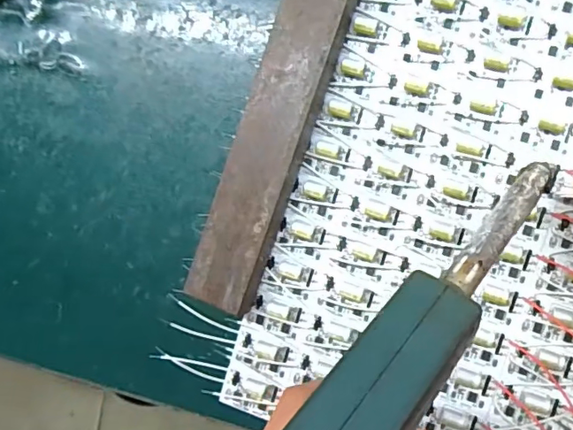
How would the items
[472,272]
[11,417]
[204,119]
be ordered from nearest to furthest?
[472,272], [204,119], [11,417]

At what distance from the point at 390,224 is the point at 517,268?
0.07m

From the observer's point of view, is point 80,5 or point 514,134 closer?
point 514,134

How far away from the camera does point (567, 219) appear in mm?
244

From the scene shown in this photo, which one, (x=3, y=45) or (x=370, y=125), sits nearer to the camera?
(x=370, y=125)

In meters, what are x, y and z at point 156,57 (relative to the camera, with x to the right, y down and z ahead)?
(-0.071, -0.089, 0.311)

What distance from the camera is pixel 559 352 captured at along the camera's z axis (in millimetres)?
245

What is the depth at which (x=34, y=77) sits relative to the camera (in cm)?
33.3

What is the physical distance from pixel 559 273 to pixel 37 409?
131.4 centimetres

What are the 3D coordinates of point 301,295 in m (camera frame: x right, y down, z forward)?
(0.009, 0.044, 0.286)

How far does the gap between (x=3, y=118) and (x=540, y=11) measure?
310mm

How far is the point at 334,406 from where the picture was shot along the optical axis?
14.2 cm

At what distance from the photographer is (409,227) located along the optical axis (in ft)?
0.88

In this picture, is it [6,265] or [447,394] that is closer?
[447,394]

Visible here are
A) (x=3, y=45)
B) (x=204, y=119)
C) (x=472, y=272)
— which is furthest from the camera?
(x=3, y=45)

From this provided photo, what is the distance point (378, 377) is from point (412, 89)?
0.540ft

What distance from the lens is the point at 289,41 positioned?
271 millimetres

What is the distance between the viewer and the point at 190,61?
12.08 inches

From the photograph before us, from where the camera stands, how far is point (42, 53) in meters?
0.33

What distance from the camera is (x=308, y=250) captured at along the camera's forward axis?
0.937 feet

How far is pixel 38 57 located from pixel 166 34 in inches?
3.15

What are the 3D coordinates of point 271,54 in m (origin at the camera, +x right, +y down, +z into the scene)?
(-0.007, -0.083, 0.276)

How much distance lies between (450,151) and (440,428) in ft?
0.47
